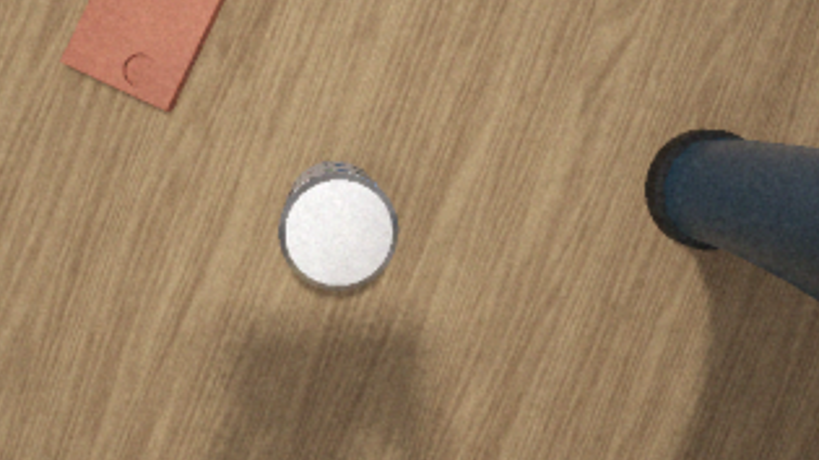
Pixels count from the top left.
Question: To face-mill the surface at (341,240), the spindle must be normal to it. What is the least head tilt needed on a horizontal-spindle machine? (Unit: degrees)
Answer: 90

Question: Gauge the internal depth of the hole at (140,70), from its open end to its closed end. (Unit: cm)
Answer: 0.8

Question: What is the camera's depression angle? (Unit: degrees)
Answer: 79

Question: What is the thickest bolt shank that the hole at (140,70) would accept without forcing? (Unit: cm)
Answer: 2.2

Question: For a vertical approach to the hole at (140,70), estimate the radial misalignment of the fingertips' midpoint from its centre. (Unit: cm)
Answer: 13.5

